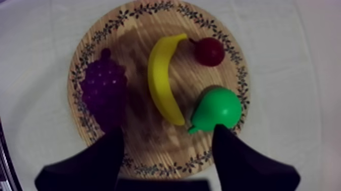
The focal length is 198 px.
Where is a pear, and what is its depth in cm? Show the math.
Position in the image: (218, 109)
Endpoints: (194, 111), (241, 106)
Size in pixels = sqrt((241 - 194)^2 + (111 - 106)^2) = 47 px
Actual size: about 7.2 cm
Depth = focal length * actual size / size in pixels = 198 * 7.2 / 47 = 30.3 cm
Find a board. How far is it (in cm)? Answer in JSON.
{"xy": [137, 45], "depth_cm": 30.6}
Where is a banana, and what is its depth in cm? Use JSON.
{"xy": [163, 76], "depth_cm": 28.0}
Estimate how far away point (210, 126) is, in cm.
28.8
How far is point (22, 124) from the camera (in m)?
0.26
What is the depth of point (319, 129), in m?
0.40
